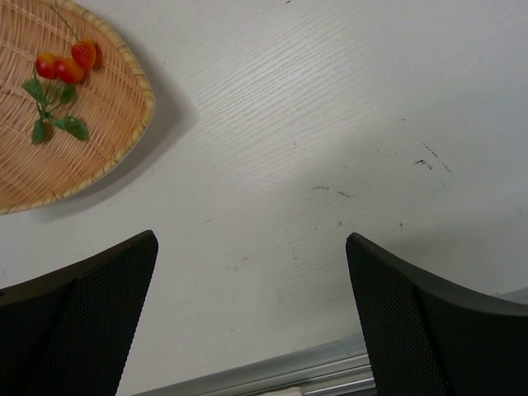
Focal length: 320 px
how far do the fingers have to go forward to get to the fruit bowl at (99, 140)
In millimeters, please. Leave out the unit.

174

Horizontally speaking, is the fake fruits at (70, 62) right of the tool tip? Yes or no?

No.

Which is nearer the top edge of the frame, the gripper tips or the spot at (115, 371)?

The gripper tips.

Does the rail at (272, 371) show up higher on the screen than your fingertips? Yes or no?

No.

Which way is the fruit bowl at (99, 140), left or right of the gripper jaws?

left

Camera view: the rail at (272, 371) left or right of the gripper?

right

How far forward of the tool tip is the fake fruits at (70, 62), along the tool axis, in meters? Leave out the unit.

0.218

